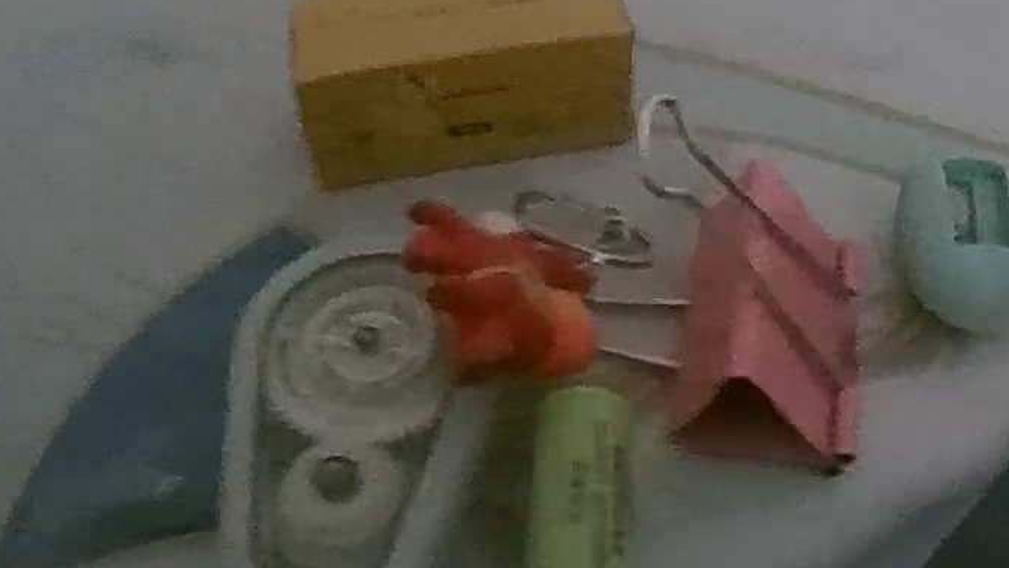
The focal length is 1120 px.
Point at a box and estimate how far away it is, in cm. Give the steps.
Location: (418, 75)
Edges: (296, 94), (631, 41)
Span in the image = √((631 - 296)² + (94 - 41)²) = 339 px
Real span ≈ 6.7 cm
Depth = focal length × real span / span in the image = 1120 × 6.7 / 339 = 22.1 cm
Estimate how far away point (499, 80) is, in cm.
21.6
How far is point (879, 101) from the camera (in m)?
0.245
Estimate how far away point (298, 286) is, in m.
0.196
